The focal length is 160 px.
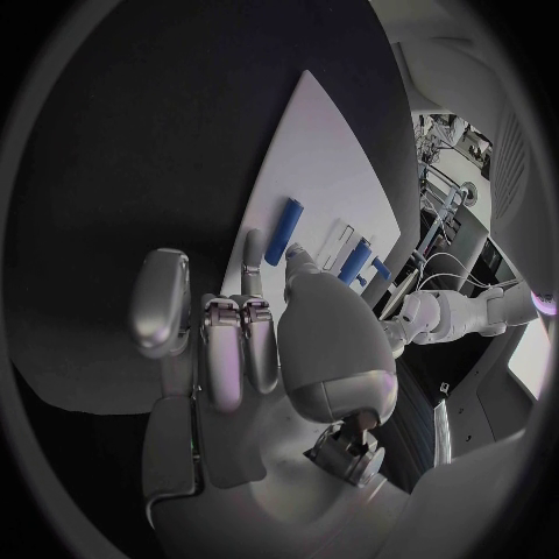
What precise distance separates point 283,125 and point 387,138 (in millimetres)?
153

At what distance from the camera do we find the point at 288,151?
0.341 ft

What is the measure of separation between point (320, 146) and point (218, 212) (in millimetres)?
96

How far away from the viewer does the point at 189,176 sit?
8.5cm

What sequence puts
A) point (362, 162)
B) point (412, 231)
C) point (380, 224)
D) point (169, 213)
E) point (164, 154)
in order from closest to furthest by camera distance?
point (164, 154), point (169, 213), point (362, 162), point (380, 224), point (412, 231)

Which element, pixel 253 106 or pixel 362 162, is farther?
pixel 362 162

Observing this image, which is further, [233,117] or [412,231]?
[412,231]

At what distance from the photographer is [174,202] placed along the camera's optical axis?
0.290 ft

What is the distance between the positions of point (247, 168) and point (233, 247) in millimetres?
54

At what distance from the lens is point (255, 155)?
0.099 meters

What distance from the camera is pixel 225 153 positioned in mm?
88

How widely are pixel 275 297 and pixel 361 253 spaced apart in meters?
0.125

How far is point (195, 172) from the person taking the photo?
3.38 inches

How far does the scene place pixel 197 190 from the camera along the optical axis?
0.093m

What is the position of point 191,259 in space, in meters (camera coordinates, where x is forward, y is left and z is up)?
(0.118, 0.070, 0.013)

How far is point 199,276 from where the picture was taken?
0.131m

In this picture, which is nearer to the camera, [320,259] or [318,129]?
[318,129]

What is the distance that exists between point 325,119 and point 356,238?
0.425ft

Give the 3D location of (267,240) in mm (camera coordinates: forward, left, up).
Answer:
(142, 8, 29)

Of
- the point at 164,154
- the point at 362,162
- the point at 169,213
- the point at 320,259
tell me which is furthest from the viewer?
the point at 320,259

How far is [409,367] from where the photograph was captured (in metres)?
1.928

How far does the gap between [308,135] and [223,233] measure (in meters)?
0.094

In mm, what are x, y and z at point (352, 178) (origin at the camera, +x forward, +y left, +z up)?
(148, -85, 90)
